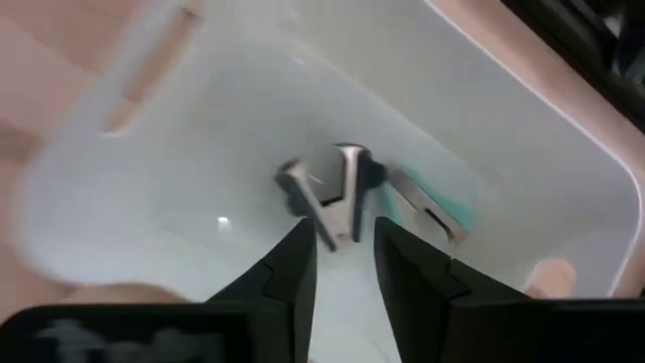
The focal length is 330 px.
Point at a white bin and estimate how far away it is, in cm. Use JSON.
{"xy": [303, 75], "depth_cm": 18.5}
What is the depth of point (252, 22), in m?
0.181
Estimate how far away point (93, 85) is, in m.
0.164
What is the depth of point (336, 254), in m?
0.191
